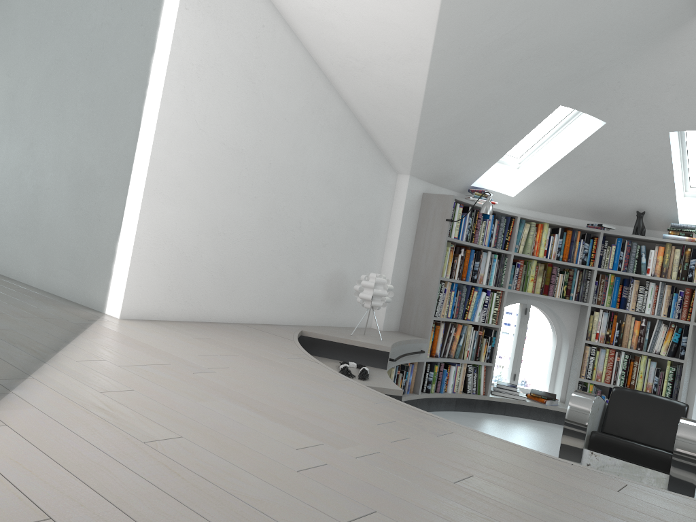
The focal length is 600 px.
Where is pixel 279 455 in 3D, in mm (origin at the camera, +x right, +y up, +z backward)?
(-202, -620, -1761)

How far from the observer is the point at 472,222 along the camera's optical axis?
5.94 m

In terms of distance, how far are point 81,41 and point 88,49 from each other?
0.14 meters

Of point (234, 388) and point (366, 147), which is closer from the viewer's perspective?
point (234, 388)

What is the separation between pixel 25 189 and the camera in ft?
15.3

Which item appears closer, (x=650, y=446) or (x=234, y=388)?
(x=234, y=388)

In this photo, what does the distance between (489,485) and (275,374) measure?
1.30 metres

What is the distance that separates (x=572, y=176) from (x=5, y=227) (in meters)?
5.18

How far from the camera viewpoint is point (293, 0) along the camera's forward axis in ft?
13.6

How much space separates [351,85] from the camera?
4763mm

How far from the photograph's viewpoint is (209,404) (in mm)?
2153

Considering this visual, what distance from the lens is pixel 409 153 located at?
5293 millimetres

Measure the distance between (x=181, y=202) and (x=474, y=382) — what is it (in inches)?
142

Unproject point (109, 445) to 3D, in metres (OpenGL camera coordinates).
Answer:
(-0.63, -0.54, -1.60)

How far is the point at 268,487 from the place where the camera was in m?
1.51

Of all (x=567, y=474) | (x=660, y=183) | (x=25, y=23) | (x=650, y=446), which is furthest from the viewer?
(x=660, y=183)

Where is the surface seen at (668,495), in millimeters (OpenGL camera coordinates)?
(1092, -860, -2054)

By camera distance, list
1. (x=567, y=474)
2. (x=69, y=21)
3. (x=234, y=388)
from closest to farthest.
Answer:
1. (x=567, y=474)
2. (x=234, y=388)
3. (x=69, y=21)

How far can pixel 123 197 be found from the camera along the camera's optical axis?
149 inches

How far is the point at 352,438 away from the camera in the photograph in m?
2.06

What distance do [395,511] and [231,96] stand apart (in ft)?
10.5

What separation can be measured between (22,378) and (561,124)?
5232mm
